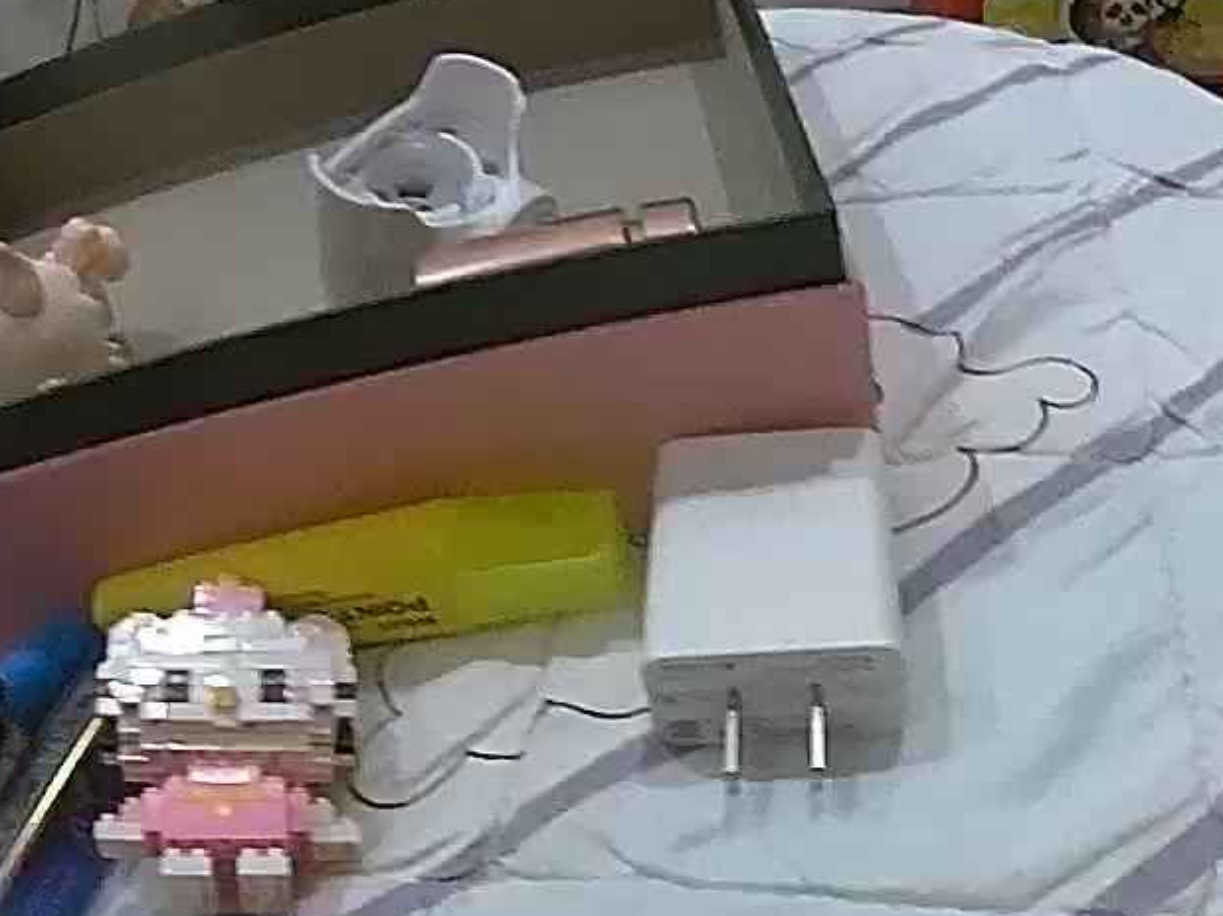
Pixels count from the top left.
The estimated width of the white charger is 38 mm.
